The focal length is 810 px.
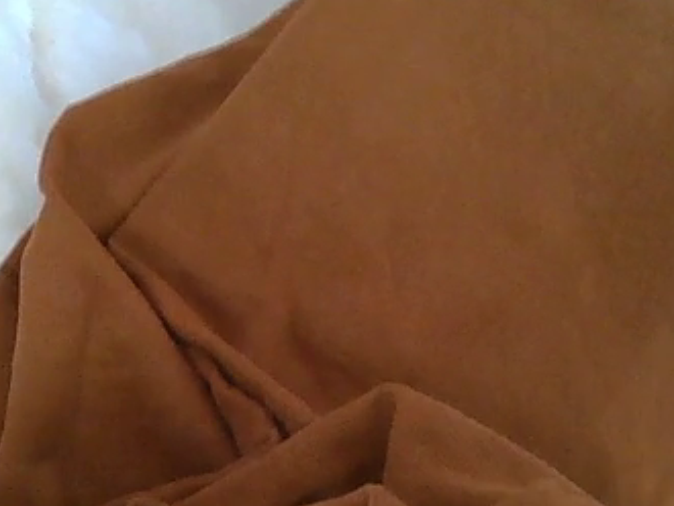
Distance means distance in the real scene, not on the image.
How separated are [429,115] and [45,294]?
0.112m

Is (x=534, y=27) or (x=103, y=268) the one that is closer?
(x=103, y=268)

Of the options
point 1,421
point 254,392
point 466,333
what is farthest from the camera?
point 466,333

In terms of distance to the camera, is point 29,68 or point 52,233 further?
point 29,68

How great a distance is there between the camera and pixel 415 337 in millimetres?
213

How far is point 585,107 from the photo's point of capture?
23.9 cm

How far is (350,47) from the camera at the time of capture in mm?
220

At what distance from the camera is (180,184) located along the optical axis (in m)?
0.199

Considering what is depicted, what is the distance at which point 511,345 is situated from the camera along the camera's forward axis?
222 mm

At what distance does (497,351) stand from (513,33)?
0.087 meters

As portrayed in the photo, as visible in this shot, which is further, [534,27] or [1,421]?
[534,27]

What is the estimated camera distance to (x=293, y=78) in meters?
0.214

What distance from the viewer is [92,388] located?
0.174 meters

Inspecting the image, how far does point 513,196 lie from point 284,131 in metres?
0.066

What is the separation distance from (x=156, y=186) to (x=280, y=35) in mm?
53

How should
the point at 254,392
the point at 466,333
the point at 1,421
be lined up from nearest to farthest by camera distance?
the point at 1,421, the point at 254,392, the point at 466,333

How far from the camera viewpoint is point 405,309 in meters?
0.214

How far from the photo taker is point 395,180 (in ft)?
0.714

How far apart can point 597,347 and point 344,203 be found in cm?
8.2

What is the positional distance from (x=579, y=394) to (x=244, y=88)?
0.122 meters

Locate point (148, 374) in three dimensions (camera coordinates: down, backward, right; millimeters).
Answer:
(27, -178, -43)

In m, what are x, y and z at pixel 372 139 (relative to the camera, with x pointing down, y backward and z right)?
(-0.029, -0.217, 0.009)

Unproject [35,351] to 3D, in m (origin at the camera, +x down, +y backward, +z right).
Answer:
(0.021, -0.167, -0.065)
